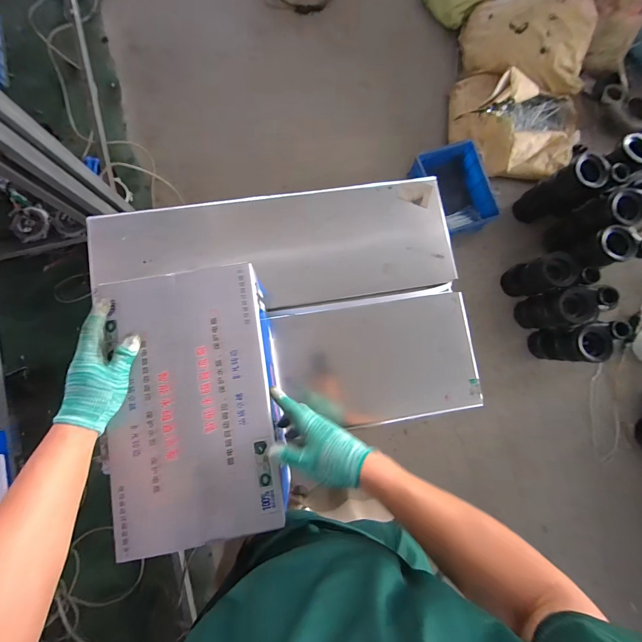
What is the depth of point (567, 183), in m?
1.220
